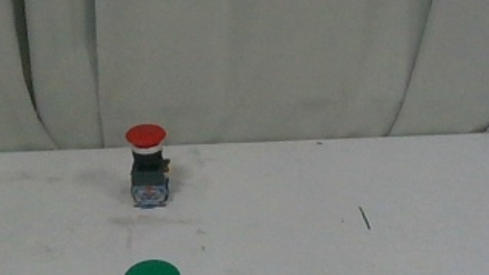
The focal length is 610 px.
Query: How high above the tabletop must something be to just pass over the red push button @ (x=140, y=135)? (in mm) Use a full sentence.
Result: Measured up from the tabletop, the highest point of the red push button @ (x=140, y=135) is at 76 mm.
